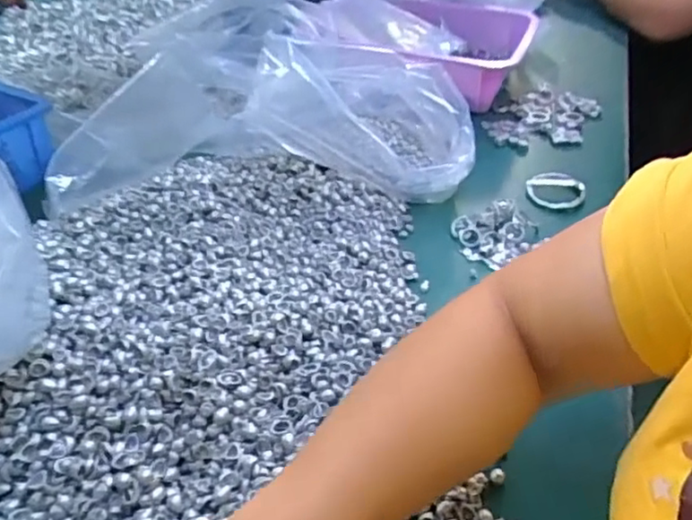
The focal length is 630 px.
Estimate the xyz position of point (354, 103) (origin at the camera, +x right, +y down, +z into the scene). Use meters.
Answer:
(0.009, -0.163, 0.658)

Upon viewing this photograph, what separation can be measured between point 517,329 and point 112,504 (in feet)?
0.833

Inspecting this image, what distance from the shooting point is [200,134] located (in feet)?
2.244

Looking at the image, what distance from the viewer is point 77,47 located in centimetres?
91.5

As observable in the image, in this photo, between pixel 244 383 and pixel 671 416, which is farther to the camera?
pixel 244 383

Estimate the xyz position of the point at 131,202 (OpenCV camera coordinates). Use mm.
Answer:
(-194, -52, 572)

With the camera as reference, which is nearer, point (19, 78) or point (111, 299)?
point (111, 299)

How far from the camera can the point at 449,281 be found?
1.820 ft

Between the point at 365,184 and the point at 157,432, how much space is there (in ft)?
1.035

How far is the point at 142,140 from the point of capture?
61.9cm

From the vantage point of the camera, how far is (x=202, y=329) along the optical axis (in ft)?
1.536

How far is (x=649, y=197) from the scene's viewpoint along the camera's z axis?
29.1cm

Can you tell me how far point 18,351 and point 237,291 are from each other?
0.530ft

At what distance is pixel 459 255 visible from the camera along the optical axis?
0.581m

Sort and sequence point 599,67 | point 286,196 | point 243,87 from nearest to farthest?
1. point 286,196
2. point 243,87
3. point 599,67

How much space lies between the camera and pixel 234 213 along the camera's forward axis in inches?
23.29

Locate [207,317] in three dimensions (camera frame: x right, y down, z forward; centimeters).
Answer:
(-10.5, 4.4, 48.0)

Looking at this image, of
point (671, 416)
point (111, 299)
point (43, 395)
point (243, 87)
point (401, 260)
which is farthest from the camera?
point (243, 87)

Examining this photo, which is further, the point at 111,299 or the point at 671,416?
the point at 111,299

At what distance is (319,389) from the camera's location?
44.6 cm

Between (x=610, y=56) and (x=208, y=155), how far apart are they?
618 millimetres

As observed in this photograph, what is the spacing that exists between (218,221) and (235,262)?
0.055 metres

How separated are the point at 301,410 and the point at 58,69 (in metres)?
0.592
